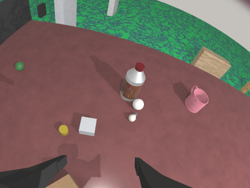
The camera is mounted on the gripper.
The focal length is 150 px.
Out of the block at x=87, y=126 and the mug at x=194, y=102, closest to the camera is the block.
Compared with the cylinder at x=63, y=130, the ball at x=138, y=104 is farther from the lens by 3.9 in.
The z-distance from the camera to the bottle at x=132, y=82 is 18.8 in.
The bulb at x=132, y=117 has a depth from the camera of 19.7 in.
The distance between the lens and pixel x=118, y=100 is 22.0 in.
